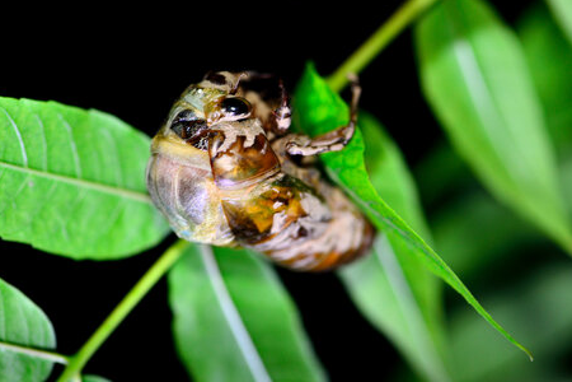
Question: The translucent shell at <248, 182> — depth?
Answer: 0.112 meters

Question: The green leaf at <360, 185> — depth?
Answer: 0.099 meters

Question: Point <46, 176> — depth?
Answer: 0.111 meters

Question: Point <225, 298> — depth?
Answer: 0.125 meters

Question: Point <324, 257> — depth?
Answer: 0.119 meters

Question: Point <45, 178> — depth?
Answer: 0.111 meters

